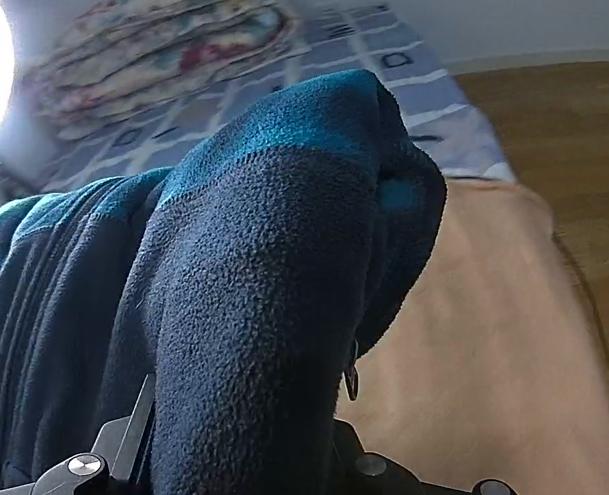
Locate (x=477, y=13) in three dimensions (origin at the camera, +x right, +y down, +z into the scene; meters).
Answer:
(0.607, -0.773, 1.187)

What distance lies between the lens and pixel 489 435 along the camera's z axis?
0.217 metres

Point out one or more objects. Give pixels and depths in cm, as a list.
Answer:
- tan blanket (475, 370): 25.2 cm

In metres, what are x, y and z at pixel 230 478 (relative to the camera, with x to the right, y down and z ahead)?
(-0.010, 0.035, 0.057)

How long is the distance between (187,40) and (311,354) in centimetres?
92.9

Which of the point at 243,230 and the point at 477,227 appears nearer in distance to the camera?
the point at 243,230

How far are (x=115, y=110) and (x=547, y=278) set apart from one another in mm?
958

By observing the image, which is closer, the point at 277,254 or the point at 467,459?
the point at 277,254

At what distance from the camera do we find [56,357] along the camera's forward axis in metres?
0.121

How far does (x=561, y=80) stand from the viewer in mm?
1127

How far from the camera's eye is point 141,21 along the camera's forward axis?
30.41 inches

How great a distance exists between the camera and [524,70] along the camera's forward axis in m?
1.226

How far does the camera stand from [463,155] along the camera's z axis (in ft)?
1.374

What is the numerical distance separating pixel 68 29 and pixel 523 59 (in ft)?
4.589

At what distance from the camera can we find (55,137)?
96.7 centimetres

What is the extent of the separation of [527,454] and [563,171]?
33.59 inches

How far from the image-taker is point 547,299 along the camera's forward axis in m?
0.272
